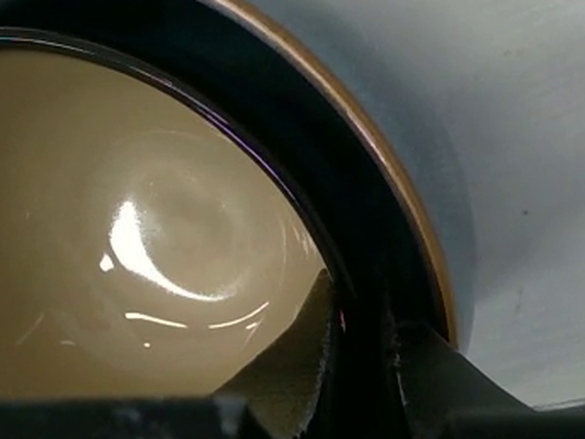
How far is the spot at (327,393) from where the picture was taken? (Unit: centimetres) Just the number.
8.4
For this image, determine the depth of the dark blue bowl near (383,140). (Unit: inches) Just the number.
4.6
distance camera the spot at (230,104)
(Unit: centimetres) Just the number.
11.6
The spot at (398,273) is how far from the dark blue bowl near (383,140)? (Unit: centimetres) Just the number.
2.5
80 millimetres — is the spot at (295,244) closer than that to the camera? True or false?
false
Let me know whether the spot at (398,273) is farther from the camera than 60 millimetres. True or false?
true
